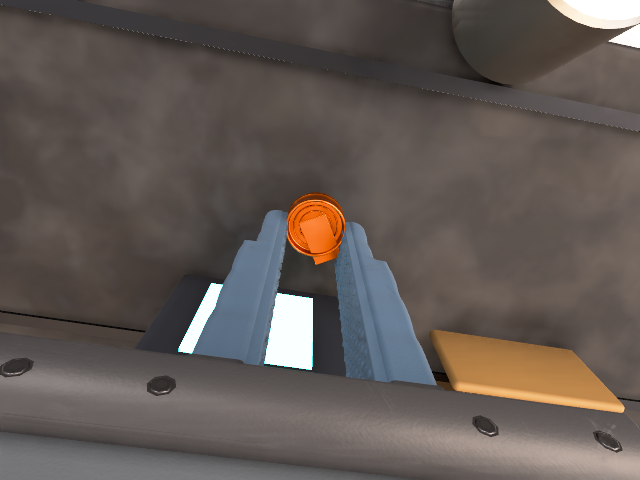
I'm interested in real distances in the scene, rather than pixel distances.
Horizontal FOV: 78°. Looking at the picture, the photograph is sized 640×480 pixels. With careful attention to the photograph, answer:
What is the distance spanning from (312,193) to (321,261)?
34 mm

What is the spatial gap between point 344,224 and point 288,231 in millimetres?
28

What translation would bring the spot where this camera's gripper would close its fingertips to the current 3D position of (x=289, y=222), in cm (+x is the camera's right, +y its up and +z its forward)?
(-1.1, 0.7, -1.4)

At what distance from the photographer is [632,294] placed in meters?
0.249

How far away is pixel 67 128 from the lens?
0.207 metres

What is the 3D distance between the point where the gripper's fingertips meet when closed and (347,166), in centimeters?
4.4

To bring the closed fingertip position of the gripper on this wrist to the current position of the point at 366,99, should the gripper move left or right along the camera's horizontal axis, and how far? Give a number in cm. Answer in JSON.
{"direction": "right", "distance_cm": 2.8}

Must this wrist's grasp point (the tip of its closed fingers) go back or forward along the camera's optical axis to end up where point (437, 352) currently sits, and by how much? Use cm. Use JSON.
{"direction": "forward", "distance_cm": 3.2}

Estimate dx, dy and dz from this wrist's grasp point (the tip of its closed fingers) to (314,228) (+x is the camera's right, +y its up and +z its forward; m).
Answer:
(0.001, 0.004, -0.015)

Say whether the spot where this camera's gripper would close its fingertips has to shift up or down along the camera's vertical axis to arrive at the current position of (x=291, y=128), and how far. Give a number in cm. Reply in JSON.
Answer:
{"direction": "up", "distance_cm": 5.7}

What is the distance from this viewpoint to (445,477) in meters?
0.062

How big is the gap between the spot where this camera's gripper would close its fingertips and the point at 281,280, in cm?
4.7

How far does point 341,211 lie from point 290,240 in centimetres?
3.0

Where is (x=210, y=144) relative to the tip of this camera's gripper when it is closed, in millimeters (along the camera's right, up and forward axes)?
(-54, 50, 3)

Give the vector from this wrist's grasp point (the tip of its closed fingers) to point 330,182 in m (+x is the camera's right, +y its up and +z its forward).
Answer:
(0.010, 0.031, 0.011)

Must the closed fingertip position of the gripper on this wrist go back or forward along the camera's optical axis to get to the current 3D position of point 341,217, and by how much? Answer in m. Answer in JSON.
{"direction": "back", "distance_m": 0.019}

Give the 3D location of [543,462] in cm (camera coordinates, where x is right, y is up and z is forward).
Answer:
(3.8, -3.8, 6.7)

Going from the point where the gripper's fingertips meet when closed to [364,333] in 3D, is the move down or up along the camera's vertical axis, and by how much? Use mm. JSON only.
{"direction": "down", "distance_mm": 28}

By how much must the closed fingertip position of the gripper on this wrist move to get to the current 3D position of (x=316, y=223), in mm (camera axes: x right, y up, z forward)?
(2, 7, -16)

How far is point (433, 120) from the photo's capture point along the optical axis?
20.8cm
